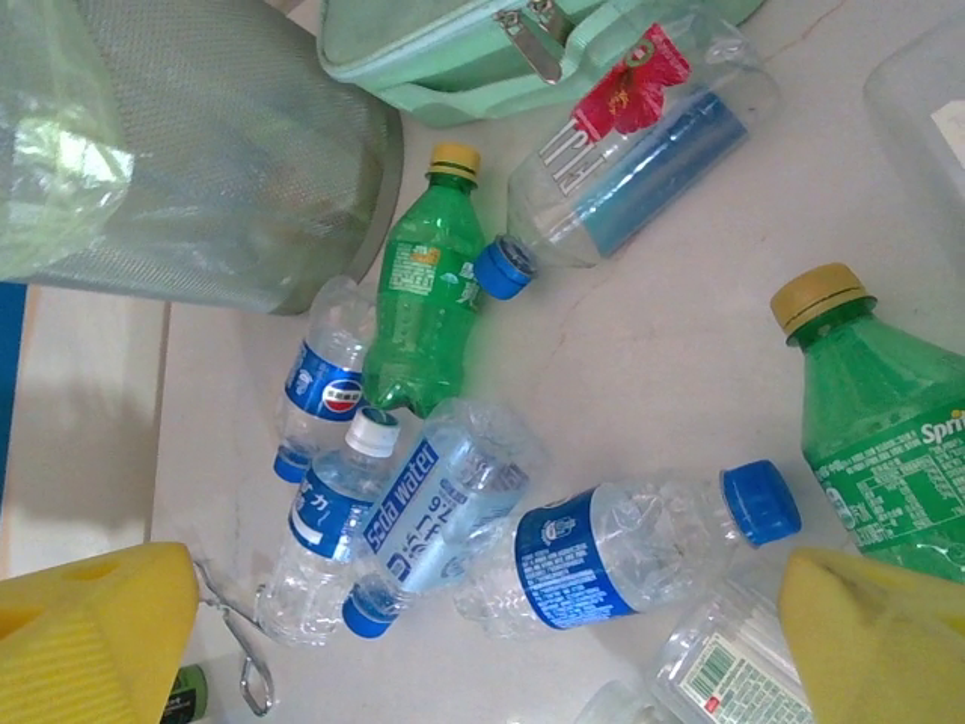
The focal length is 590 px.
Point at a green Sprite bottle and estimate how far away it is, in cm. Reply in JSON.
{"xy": [427, 285], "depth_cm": 33.1}
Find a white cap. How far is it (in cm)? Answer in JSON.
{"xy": [373, 430], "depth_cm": 36.4}
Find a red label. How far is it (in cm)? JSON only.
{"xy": [624, 104], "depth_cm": 25.7}
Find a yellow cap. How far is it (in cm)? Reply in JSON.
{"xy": [830, 285], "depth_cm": 20.7}
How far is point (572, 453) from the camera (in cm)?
31.8
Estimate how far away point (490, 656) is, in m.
0.337
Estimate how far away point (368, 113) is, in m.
0.416
